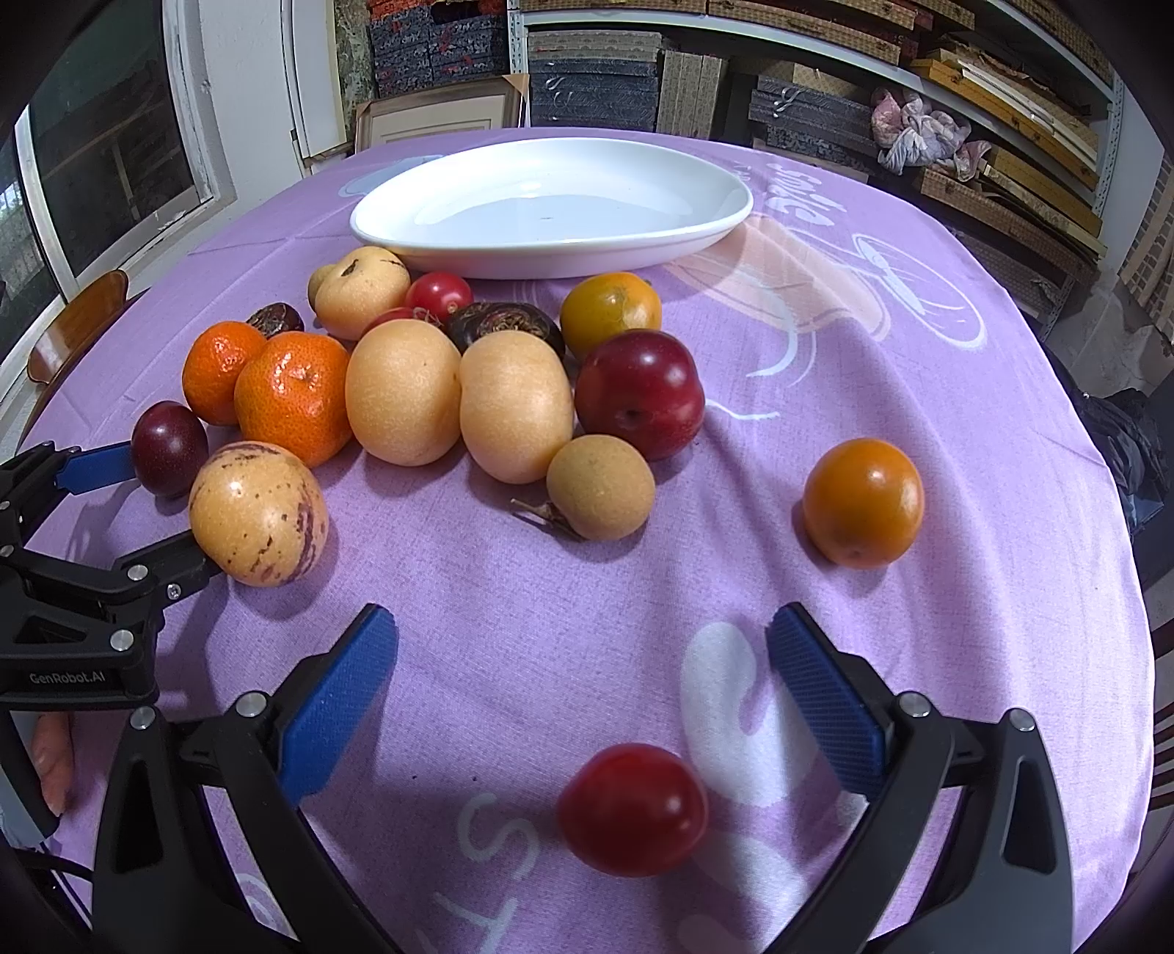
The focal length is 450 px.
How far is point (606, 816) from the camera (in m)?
0.07
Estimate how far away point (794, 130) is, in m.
0.85
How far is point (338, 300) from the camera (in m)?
0.17
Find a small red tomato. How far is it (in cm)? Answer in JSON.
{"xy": [633, 808], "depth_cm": 6.8}
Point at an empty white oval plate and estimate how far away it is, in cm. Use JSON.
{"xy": [551, 210], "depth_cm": 26.5}
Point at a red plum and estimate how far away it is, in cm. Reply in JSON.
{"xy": [640, 393], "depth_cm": 12.2}
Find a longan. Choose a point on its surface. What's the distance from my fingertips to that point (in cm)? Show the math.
Where the fingertips would meet: at (586, 608), depth ≈ 12.9 cm
Longan: at (600, 486), depth ≈ 11.4 cm
Ahead = object depth - fingertip depth = 11.4 - 12.9 = -1.5 cm
Right of the fingertips ≈ 0.3 cm
Down from the fingertips ≈ -3.6 cm
Straight-line distance = sqrt(ahead^2 + right^2 + down^2) = sqrt((-1.5)^2 + 0.3^2 + (-3.6)^2) = 3.9 cm
